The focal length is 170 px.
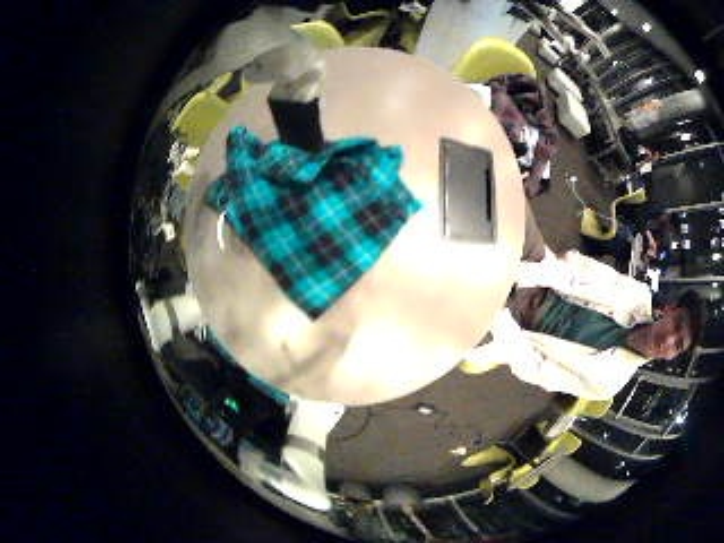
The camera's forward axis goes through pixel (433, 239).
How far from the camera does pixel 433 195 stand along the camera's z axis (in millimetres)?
326

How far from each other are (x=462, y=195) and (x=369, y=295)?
26.2 centimetres

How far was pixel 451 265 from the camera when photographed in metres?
0.326

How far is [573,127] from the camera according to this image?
64.00 inches

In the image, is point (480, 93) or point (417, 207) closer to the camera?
point (417, 207)

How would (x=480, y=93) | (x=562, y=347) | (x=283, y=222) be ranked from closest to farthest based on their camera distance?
(x=283, y=222)
(x=562, y=347)
(x=480, y=93)

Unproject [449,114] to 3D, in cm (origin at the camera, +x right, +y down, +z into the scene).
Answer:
(3.5, -30.3, 35.4)

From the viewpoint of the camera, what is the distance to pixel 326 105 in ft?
0.866

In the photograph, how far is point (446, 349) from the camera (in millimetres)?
310

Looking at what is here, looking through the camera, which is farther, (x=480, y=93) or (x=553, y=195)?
(x=553, y=195)

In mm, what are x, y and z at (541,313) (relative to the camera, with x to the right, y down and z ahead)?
(409, 283, 549)

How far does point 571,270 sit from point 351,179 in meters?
0.729

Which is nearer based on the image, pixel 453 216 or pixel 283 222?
pixel 283 222

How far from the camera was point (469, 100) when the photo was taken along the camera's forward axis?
0.379 m

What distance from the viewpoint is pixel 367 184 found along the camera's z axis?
0.759 feet

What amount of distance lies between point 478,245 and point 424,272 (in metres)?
0.127

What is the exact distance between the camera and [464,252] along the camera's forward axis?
13.27 inches

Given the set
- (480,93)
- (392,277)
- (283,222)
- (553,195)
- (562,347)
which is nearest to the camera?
(283,222)

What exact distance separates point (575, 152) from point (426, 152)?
108.04 inches

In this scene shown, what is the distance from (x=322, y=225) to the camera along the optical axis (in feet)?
0.737

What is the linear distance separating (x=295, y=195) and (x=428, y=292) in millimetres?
280

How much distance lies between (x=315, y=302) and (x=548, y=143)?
0.891 m

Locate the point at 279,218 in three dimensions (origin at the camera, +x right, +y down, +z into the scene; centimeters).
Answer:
(-22.8, -3.1, 19.3)
